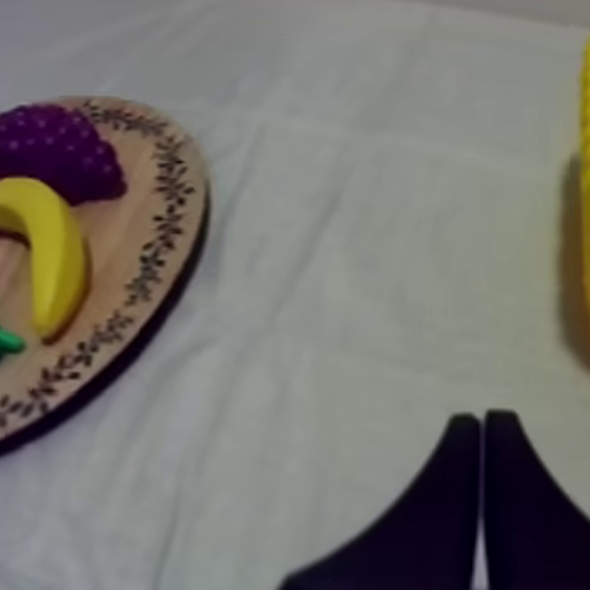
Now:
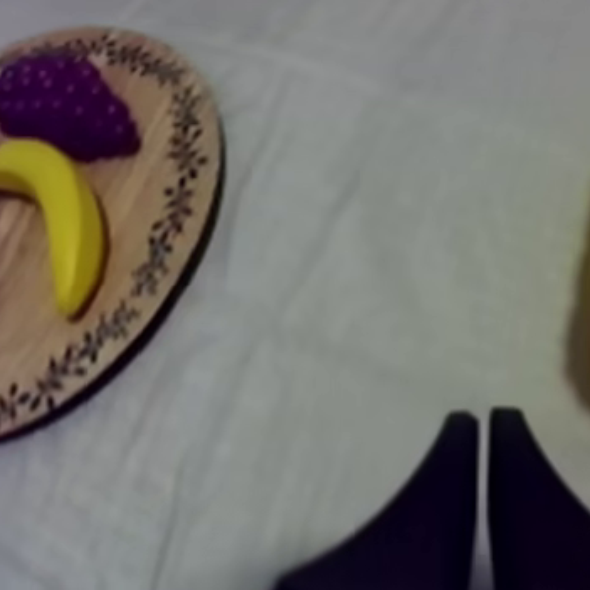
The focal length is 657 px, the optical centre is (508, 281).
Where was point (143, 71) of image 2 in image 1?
[127, 127]
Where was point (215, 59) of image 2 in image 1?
[193, 118]
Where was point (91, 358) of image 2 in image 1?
[85, 364]
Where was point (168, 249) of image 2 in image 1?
[161, 263]
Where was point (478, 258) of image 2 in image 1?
[460, 255]
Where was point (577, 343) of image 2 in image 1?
[566, 317]
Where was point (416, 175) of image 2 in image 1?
[392, 194]
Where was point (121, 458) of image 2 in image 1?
[118, 459]
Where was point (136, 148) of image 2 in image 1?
[123, 191]
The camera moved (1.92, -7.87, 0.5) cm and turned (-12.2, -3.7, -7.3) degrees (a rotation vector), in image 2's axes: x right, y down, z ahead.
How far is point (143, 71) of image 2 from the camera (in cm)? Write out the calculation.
In image 1: (127, 127)
Lens distortion: too large to triangulate
Estimated depth ≈ 35.7 cm
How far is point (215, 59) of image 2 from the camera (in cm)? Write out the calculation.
In image 1: (193, 118)
Lens distortion: too large to triangulate
Estimated depth ≈ 38.2 cm
